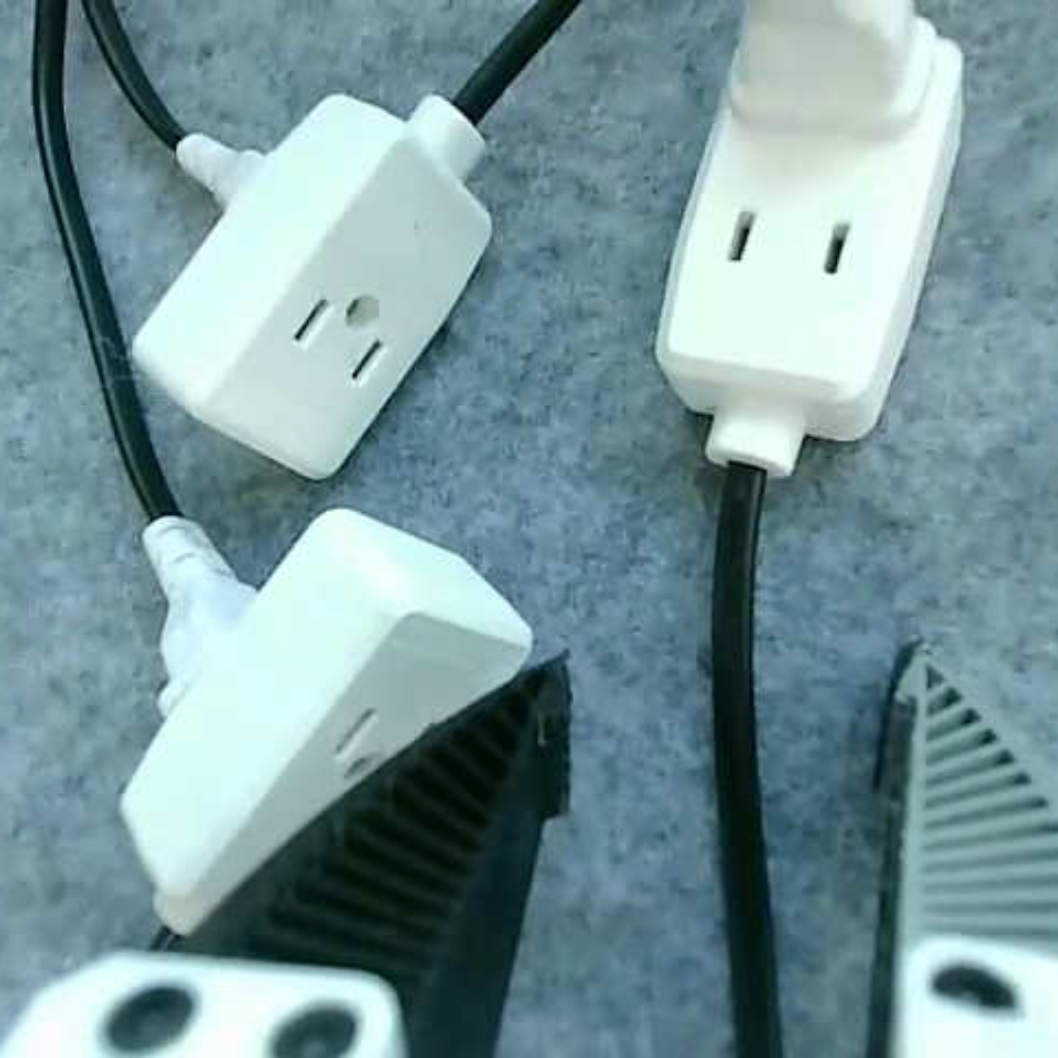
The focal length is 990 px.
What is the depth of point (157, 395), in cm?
20.9
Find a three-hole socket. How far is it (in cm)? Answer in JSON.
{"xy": [320, 289], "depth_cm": 15.3}
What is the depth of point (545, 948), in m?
0.157
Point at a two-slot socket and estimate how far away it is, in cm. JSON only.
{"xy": [814, 245], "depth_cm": 13.6}
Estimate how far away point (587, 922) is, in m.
0.156
